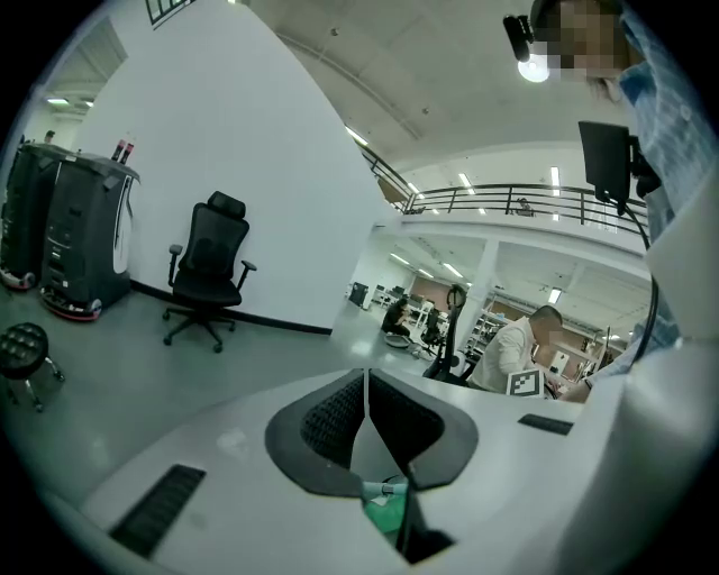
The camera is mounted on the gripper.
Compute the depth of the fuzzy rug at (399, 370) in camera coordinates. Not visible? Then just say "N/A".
N/A
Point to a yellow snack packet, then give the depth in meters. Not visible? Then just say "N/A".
N/A
